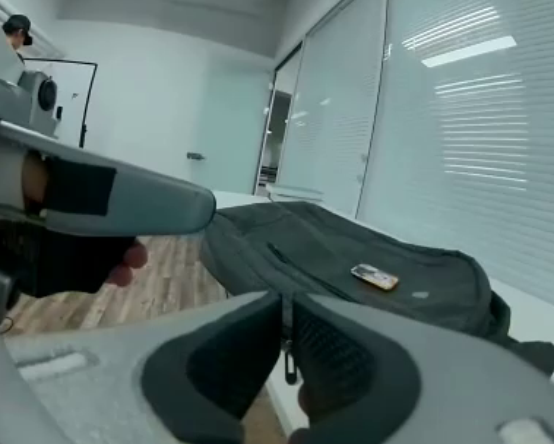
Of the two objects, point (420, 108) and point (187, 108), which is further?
point (187, 108)

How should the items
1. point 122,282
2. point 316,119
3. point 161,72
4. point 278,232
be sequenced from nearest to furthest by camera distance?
point 122,282
point 278,232
point 316,119
point 161,72

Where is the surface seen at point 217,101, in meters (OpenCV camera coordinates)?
(-0.782, -1.505, 2.495)

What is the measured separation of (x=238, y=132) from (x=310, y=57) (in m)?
1.393

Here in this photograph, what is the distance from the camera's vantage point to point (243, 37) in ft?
7.624

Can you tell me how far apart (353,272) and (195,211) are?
0.298m

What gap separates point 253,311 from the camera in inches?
3.64

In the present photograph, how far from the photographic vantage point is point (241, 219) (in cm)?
38.1

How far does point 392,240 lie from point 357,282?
0.162 meters

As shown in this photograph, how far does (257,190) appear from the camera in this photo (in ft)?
9.719

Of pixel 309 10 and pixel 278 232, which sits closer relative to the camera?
pixel 278 232

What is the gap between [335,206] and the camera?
1.156 m

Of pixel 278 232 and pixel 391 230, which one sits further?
pixel 391 230

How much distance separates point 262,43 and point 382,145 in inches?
106.05

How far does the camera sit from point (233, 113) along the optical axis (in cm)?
259.8

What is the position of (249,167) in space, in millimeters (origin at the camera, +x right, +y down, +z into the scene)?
(-375, -722, 2862)

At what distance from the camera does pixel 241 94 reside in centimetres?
255.6

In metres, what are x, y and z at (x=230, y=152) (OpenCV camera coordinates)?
(-0.614, -0.886, 2.734)

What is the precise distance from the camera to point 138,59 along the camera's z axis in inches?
80.28

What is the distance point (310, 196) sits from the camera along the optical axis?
101.8 cm

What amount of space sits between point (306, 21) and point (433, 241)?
7.606 feet

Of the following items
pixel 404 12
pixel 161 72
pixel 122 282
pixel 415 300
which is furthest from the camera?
pixel 161 72

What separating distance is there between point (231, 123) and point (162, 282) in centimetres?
201.6
